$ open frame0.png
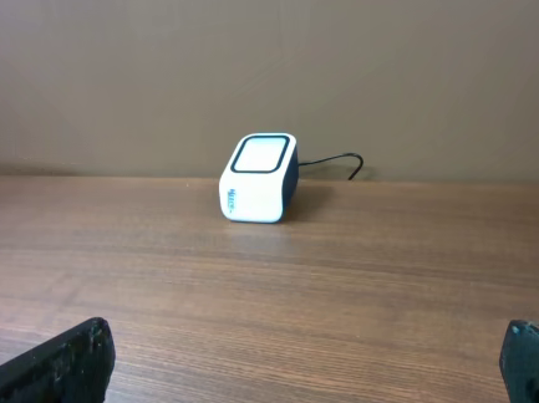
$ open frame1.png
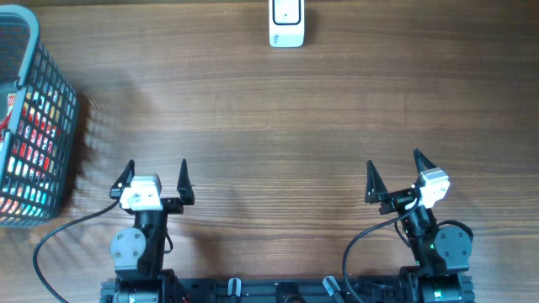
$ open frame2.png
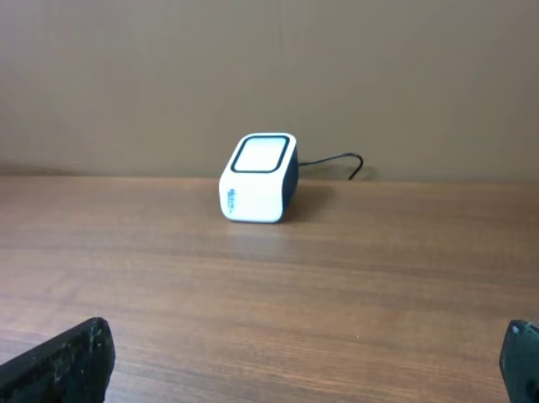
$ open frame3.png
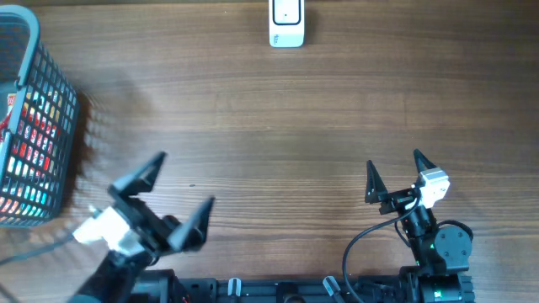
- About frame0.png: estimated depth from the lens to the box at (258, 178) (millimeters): 525
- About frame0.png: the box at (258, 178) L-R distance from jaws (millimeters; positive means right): -66
